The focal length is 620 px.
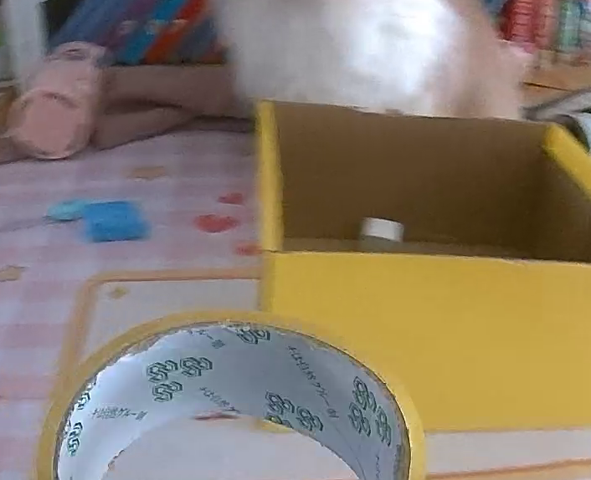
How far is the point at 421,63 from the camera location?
0.51m

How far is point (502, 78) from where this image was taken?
0.58m

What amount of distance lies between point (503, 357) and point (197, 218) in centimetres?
30.9

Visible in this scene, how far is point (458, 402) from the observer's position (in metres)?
0.33

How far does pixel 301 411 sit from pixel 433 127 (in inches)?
13.93

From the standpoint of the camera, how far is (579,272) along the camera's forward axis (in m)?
0.29

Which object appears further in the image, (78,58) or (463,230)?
(78,58)

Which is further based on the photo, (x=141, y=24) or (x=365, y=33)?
(x=141, y=24)

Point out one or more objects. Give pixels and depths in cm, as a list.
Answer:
- fluffy cat [357,13]: 46.8 cm
- open yellow box [466,323]: 29.8 cm

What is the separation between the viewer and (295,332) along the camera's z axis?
14.5 cm

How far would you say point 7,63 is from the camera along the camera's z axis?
0.80 metres

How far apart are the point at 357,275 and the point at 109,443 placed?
0.547 ft

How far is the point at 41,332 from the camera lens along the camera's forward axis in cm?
39.8

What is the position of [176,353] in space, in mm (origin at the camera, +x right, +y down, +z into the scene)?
(-28, 26, 143)

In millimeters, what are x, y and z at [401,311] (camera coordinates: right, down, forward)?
(50, 33, 292)

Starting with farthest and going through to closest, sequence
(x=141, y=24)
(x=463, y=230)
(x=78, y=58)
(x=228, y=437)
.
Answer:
1. (x=141, y=24)
2. (x=78, y=58)
3. (x=463, y=230)
4. (x=228, y=437)

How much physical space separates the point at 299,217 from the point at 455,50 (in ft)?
0.70

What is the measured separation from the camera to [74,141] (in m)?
0.63
